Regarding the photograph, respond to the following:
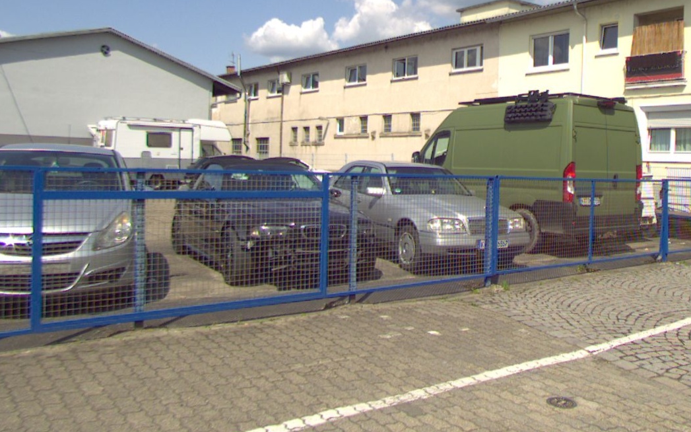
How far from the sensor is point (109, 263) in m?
6.03

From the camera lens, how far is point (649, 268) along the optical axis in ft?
29.7

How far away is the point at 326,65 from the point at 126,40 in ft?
33.6

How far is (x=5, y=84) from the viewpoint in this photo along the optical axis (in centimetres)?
3064

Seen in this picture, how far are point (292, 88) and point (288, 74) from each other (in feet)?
2.91

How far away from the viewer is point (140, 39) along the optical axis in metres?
33.1

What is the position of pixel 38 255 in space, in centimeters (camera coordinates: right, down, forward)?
(-247, 30, 570)

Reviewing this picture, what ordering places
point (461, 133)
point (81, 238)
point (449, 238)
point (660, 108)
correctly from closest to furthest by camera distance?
1. point (81, 238)
2. point (449, 238)
3. point (461, 133)
4. point (660, 108)

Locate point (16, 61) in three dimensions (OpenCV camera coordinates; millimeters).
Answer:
(-14491, -6692, 30786)

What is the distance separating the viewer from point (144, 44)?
33291mm

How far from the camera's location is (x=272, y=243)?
287 inches

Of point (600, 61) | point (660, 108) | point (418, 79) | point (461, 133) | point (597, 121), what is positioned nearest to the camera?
point (597, 121)

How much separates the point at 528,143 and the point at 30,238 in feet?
25.2

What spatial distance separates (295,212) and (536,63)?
2084 cm

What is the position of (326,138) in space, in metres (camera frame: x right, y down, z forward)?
(-1.00, -4.20, 36.80)

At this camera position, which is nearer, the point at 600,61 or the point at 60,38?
the point at 600,61

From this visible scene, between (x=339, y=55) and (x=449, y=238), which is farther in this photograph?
(x=339, y=55)

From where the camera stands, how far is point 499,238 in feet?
27.8

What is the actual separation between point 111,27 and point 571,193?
28.2m

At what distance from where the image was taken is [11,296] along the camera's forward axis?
560cm

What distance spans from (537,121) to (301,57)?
2881 cm

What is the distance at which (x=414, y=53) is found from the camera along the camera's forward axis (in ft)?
99.5

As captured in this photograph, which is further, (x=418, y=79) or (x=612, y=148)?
(x=418, y=79)
